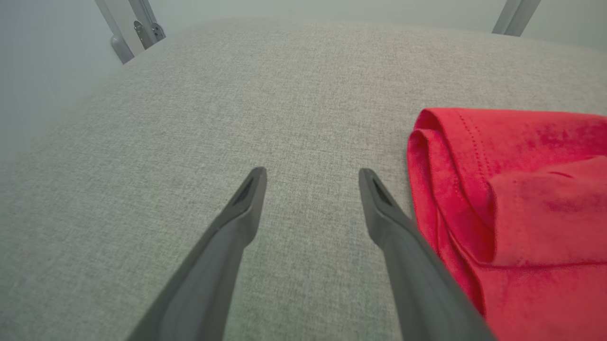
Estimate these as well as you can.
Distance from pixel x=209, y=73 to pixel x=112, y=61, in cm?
Around 64.4 cm.
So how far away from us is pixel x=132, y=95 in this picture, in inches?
8.6 in.
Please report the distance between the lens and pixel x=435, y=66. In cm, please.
Maybe 22.0 cm.
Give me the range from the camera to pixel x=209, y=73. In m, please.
Roughly 0.232 m from the viewpoint.
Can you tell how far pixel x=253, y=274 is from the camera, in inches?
I'd say 4.4 in.
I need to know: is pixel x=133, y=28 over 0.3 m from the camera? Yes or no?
yes
